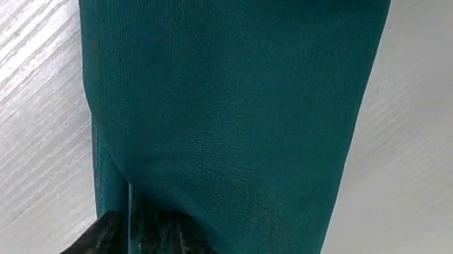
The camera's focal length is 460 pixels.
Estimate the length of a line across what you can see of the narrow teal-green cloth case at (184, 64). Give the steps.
True size ~ 9.4 cm
Edge pixels: (83, 36), (356, 112)
Size in the image = sqrt((356 - 83)**2 + (112 - 36)**2) = 283 px
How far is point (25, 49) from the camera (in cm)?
14.5
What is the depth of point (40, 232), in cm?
17.7
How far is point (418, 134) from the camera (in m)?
0.164
